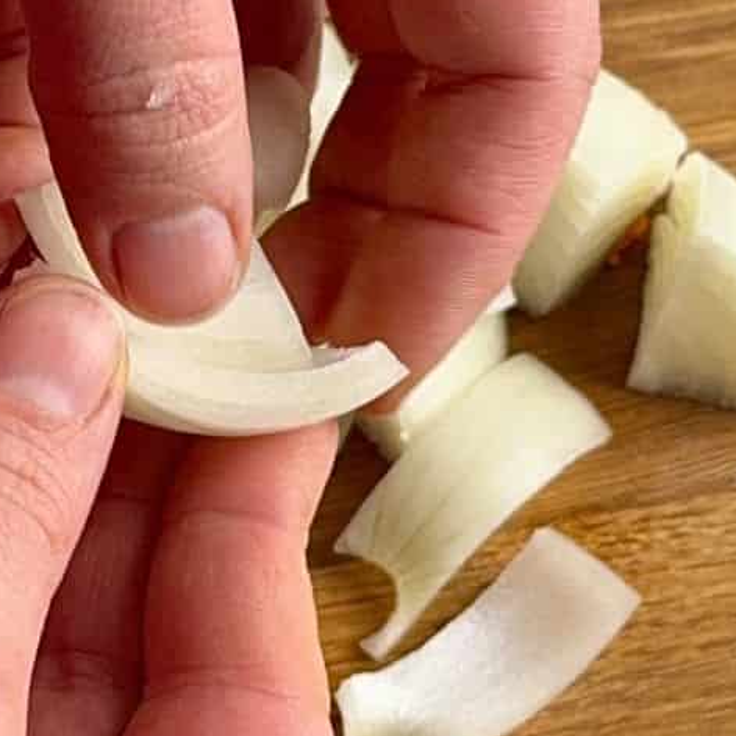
The actual distance between the curved onion slice near (224,352) and the spot at (428,721) is close to 5.6 cm.
From the spot at (21,399) to the spot at (147,297) it is 2.2 cm.
Relative to the camera, the curved onion slice near (224,352) sits at a depth of 44.2 cm.
